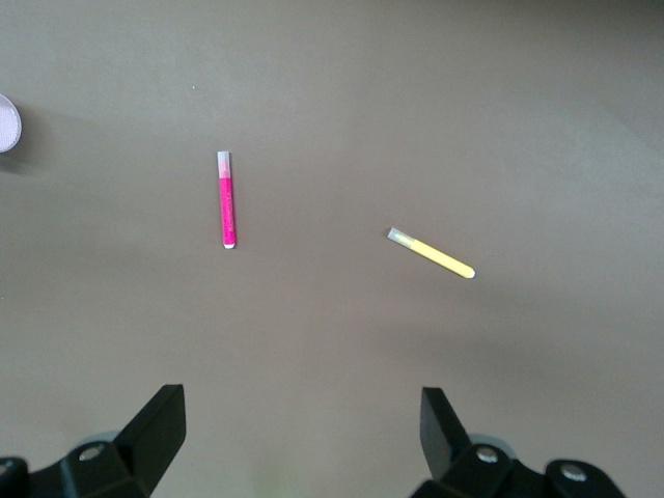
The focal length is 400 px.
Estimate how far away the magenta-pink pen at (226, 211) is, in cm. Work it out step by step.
Actual span ≈ 13.1 cm
Opposite edges: (223, 151), (229, 247)
Span in the image = √((229 − 223)² + (247 − 151)²) = 96 px
Depth = focal length × actual span / span in the image = 400 × 13.1 / 96 = 54.6 cm
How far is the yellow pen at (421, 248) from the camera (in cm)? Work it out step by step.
Actual span ≈ 13.4 cm
Opposite edges: (389, 232), (474, 275)
Span in the image = √((474 − 389)² + (275 − 232)²) = 95 px
Depth = focal length × actual span / span in the image = 400 × 13.4 / 95 = 56.4 cm
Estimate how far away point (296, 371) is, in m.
0.605
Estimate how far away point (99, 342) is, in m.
0.609
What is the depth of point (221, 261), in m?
0.575
